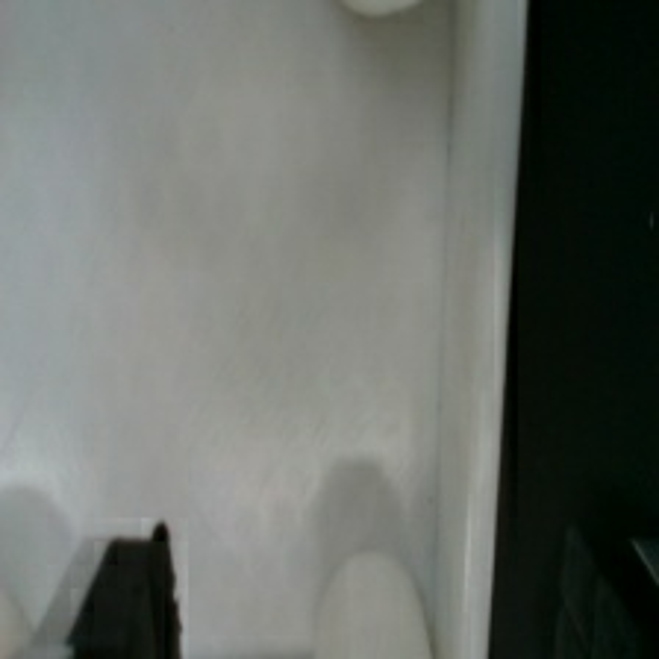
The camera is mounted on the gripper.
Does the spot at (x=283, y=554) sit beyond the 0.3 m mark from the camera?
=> No
